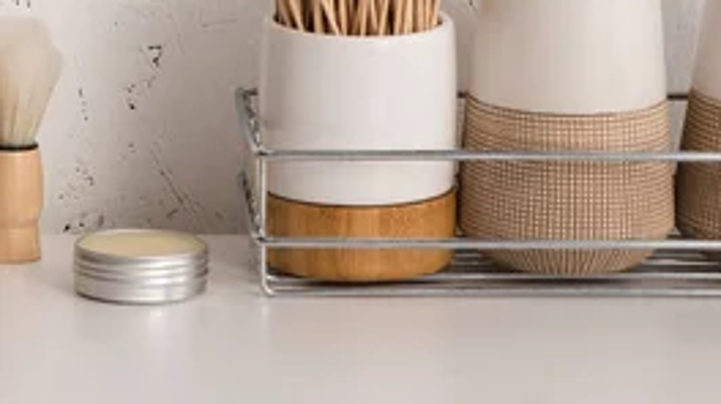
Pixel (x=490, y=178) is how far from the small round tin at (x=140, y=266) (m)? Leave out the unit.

0.14

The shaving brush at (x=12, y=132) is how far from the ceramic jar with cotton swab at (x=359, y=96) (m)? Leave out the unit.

0.14

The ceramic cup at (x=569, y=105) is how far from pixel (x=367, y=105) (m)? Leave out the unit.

0.08

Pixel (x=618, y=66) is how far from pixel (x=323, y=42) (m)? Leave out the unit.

0.11

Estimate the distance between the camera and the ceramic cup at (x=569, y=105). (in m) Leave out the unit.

1.25

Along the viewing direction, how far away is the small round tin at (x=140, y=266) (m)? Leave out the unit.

1.24

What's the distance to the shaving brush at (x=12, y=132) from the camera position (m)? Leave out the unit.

1.29

